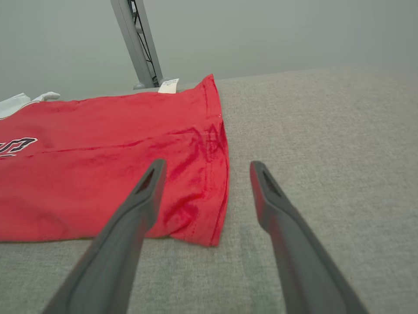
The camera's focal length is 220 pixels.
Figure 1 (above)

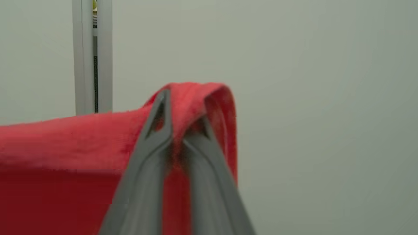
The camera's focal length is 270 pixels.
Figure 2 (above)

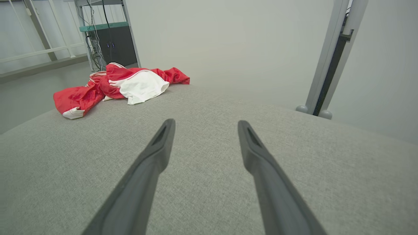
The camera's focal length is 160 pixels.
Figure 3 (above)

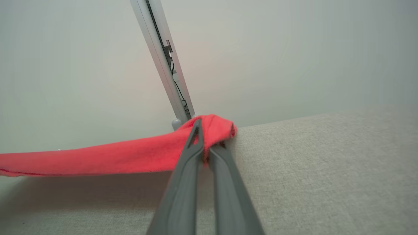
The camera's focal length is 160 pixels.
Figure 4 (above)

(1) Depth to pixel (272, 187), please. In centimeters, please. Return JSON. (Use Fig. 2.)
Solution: {"value_cm": 64}
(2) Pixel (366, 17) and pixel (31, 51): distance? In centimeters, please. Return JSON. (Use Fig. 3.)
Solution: {"value_cm": 227}
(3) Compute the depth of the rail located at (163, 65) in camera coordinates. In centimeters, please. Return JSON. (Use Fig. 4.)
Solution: {"value_cm": 50}
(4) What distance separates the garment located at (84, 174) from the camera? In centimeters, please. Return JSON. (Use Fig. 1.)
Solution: {"value_cm": 19}
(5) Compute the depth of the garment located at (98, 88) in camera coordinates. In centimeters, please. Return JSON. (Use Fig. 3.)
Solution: {"value_cm": 42}
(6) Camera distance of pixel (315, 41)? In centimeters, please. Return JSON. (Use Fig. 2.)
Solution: {"value_cm": 55}
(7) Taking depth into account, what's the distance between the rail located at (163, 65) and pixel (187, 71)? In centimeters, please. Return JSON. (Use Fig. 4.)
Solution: {"value_cm": 7}
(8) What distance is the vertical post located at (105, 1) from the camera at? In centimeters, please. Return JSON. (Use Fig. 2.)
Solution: {"value_cm": 49}
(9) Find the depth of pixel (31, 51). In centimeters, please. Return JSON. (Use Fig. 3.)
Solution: {"value_cm": 136}
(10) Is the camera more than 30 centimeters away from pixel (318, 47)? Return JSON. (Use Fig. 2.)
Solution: {"value": true}
